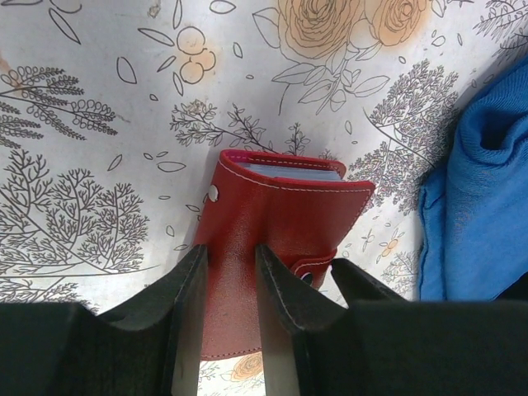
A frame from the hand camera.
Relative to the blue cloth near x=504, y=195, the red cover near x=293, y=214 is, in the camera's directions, 0.144 m left, 0.009 m down and 0.075 m back.
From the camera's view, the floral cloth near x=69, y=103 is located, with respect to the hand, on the left.
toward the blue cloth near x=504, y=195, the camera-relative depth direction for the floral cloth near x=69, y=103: farther
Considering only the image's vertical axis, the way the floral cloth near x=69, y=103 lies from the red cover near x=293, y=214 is up.
